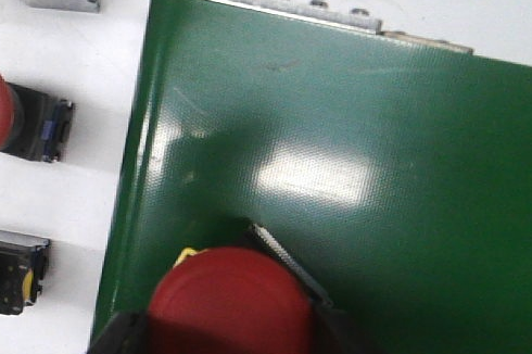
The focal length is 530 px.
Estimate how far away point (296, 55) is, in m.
0.181
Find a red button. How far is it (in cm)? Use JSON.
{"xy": [229, 313], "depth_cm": 12.3}
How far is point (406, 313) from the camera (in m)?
0.192
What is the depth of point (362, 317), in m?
0.192
